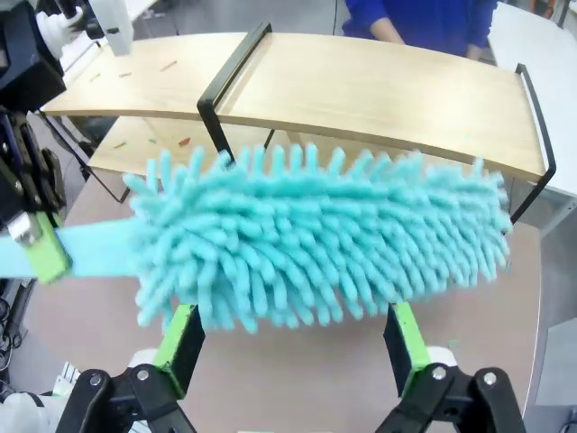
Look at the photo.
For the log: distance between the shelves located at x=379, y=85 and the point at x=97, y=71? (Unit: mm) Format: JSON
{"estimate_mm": 504}
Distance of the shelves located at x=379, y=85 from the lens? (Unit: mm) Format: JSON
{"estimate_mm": 365}
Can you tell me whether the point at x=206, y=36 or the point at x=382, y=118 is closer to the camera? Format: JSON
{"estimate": "point at x=382, y=118"}
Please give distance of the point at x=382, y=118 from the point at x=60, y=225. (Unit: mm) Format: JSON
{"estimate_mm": 320}
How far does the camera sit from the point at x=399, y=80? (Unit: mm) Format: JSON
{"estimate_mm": 365}
